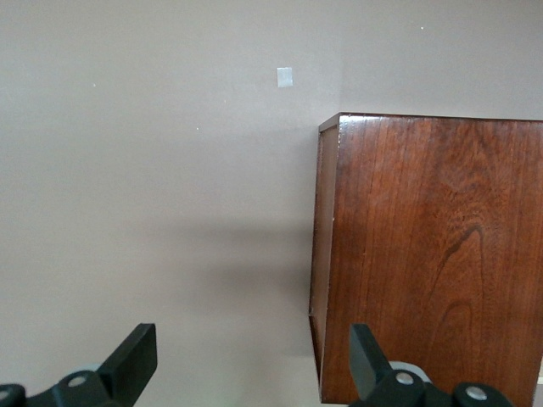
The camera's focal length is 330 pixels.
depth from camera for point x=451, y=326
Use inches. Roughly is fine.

15 in

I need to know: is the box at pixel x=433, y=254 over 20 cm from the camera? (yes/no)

Yes

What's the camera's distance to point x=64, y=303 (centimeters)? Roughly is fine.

60 cm

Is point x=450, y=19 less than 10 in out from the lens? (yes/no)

No

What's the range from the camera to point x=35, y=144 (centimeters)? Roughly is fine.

55 cm

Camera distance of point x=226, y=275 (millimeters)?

589 mm

